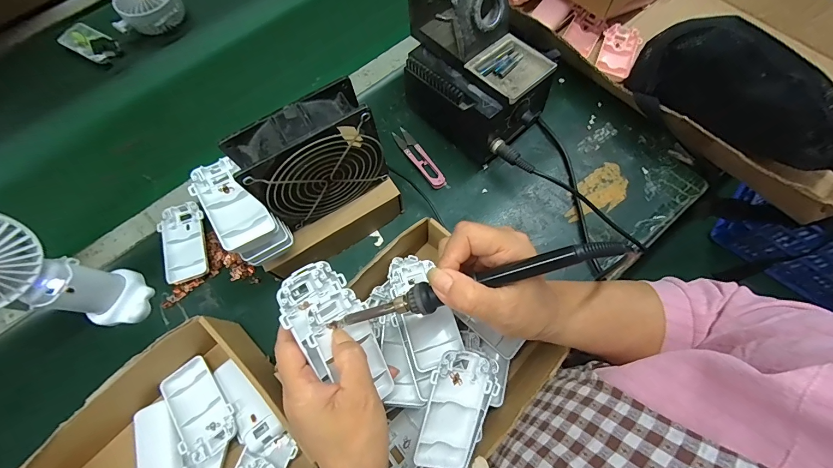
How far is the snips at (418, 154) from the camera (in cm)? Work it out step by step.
Edge pixels: (393, 132), (439, 188)
Physical size parallel to the image plane ≈ 9.5 cm
Size in the image = sqrt((439 - 393)^2 + (188 - 132)^2) = 72 px
Focal length ≈ 350 px
Depth = focal length * physical size / size in the image = 350 * 9.5 / 72 = 46.2 cm
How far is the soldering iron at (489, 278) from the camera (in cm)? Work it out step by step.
Edge pixels: (328, 327), (609, 242)
Physical size parallel to the image plane ≈ 20.6 cm
Size in the image = sqrt((609 - 328)^2 + (327 - 242)^2) = 294 px
Depth = focal length * physical size / size in the image = 350 * 20.6 / 294 = 24.5 cm
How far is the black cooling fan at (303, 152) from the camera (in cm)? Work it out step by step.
Edge pixels: (235, 179), (371, 112)
Physical size parallel to the image plane ≈ 14.3 cm
Size in the image = sqrt((371 - 235)^2 + (179 - 112)^2) = 152 px
Depth = focal length * physical size / size in the image = 350 * 14.3 / 152 = 32.9 cm
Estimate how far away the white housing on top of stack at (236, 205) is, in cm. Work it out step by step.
Edge pixels: (191, 170), (243, 251)
Physical size parallel to the image plane ≈ 8.8 cm
Size in the image = sqrt((243 - 191)^2 + (251 - 170)^2) = 96 px
Depth = focal length * physical size / size in the image = 350 * 8.8 / 96 = 32.1 cm
